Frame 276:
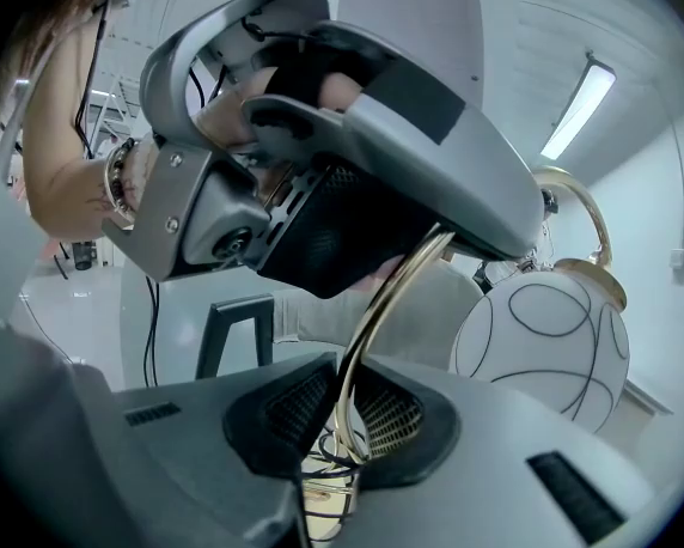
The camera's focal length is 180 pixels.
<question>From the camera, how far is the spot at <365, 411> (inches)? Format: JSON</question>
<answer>{"answer_in": 3.0}</answer>
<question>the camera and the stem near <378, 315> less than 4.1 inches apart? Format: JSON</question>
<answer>{"answer": true}</answer>
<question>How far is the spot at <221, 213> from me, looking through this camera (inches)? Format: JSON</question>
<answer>{"answer_in": 2.6}</answer>
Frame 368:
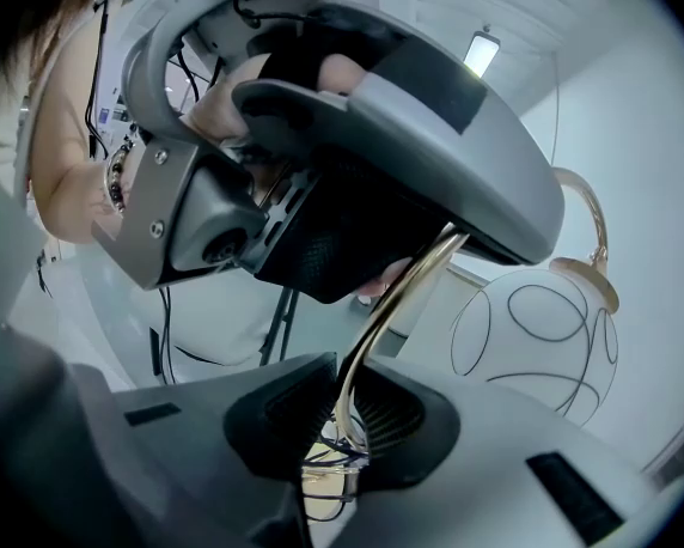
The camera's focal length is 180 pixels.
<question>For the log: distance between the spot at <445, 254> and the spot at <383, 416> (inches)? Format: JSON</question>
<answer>{"answer_in": 2.8}</answer>
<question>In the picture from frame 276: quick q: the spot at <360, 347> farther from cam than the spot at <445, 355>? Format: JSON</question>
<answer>{"answer": false}</answer>
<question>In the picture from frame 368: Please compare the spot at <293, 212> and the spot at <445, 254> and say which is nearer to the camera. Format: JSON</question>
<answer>{"answer": "spot at <445, 254>"}</answer>
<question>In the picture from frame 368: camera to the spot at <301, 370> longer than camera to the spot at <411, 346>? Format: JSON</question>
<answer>{"answer": false}</answer>
